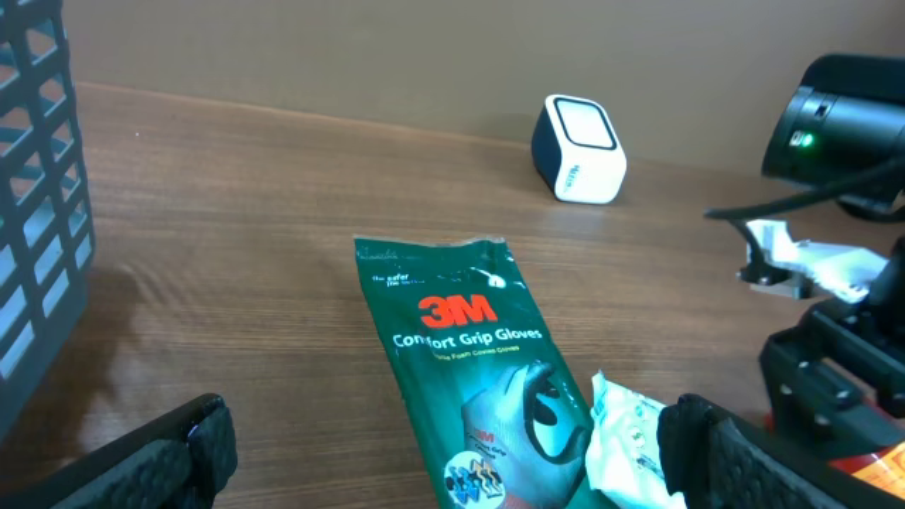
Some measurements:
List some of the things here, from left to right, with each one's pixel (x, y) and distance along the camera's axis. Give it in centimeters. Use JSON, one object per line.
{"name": "gray plastic basket", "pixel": [47, 238], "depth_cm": 21.6}
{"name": "green glove package", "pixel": [499, 419], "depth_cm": 27.1}
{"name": "small white speaker", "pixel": [577, 151], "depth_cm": 52.2}
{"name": "white plastic packet", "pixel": [622, 463], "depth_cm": 24.7}

